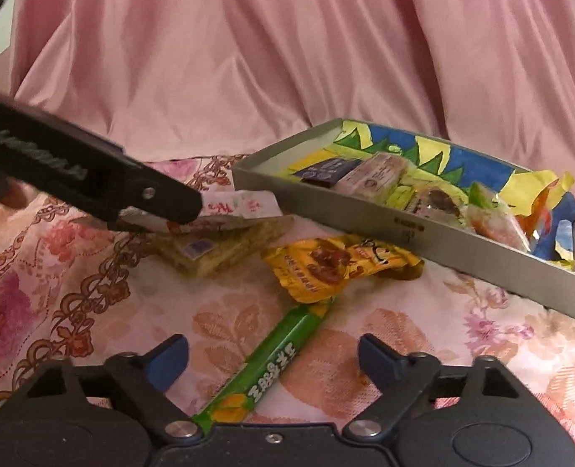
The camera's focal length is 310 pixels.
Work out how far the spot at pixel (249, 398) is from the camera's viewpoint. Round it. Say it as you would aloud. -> Five inches
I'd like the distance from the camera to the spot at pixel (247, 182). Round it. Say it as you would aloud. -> Twelve inches
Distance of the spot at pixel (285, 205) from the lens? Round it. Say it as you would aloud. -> Eleven inches
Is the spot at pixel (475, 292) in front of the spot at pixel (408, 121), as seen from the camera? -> Yes
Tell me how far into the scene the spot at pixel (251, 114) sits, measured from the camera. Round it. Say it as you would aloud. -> Nineteen inches
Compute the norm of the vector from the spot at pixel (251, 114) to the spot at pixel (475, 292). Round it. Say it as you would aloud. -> Seventeen inches
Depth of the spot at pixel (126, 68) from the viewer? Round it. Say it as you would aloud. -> Eighteen inches
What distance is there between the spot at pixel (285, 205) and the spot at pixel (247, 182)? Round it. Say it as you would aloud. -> Two inches
